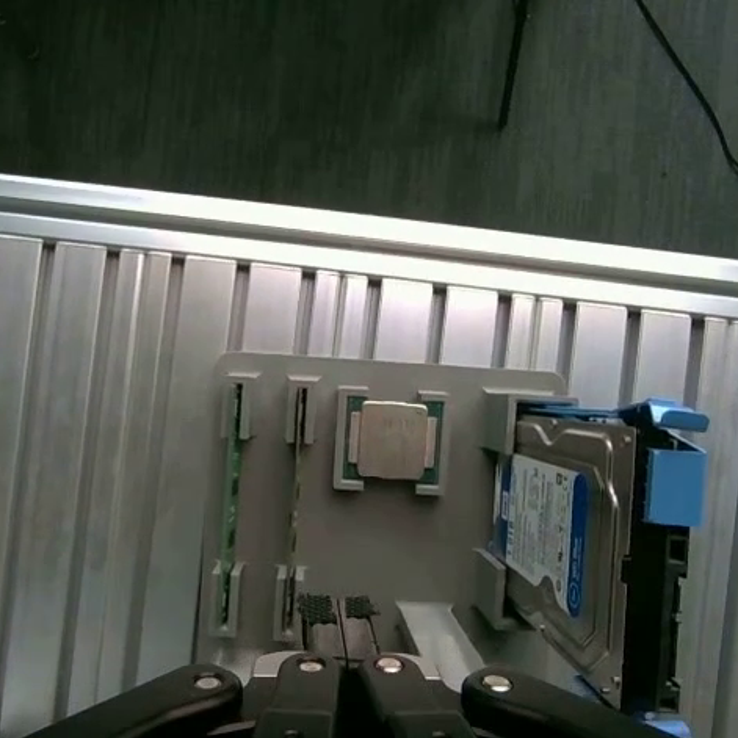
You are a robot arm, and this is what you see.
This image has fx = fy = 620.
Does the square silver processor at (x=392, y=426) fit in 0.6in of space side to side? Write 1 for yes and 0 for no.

0

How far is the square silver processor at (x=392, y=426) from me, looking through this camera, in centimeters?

35.0

